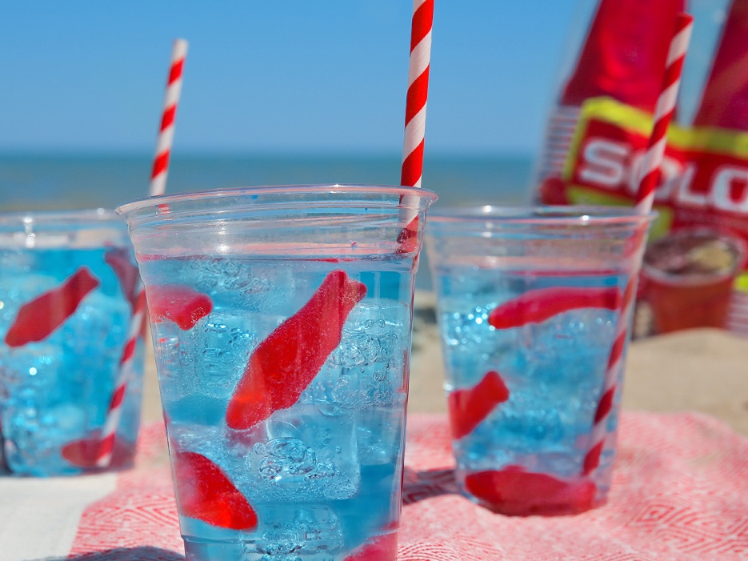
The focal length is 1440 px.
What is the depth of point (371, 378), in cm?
43.3
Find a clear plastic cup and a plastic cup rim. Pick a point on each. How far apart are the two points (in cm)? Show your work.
Clear plastic cup: pixel (284, 382), depth ≈ 42.8 cm
Plastic cup rim: pixel (268, 190), depth ≈ 42.7 cm
Difference in the image plane ≈ 5.7 cm
Depth difference = 42.8 - 42.7 = 0.1 cm
Distance = √(difference in the image plane² + depth difference²) = √(5.7² + 0.1²) = 5.7 cm
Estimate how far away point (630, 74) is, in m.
0.902
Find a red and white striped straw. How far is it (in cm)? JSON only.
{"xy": [644, 209], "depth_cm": 56.9}
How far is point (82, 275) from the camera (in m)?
0.615
